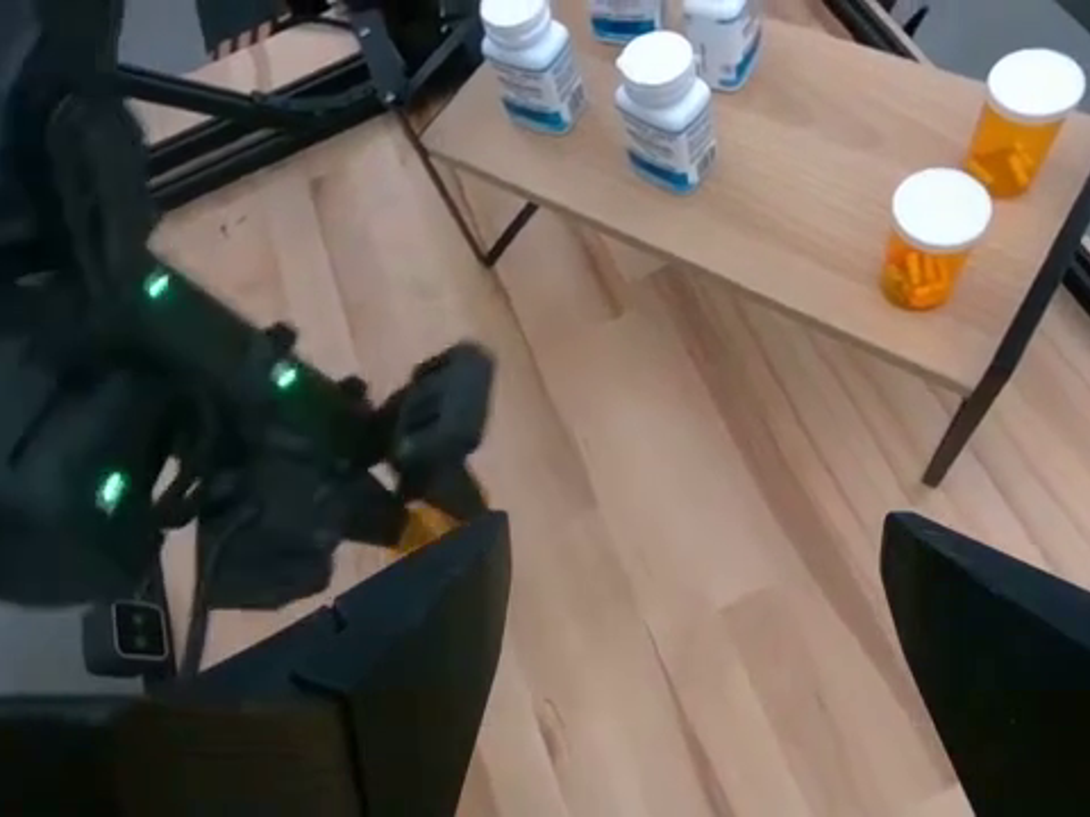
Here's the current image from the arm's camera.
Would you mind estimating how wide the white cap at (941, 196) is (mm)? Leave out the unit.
44
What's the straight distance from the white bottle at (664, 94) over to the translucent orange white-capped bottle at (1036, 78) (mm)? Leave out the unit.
187
